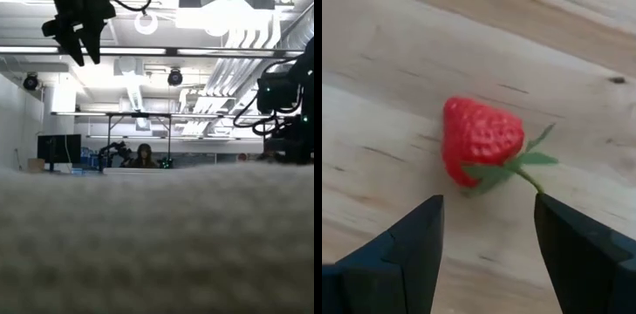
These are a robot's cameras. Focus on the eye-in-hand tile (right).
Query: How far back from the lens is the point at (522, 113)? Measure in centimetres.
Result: 12.6
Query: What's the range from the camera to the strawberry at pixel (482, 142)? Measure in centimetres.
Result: 10.5
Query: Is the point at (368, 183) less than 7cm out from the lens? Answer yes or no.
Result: no
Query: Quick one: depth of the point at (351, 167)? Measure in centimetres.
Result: 12.6
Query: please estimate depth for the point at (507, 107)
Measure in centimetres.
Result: 12.6
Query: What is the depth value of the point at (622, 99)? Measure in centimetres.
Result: 12.8
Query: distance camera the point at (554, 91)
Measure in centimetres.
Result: 12.6
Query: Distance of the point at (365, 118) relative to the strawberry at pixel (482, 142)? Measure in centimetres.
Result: 5.6
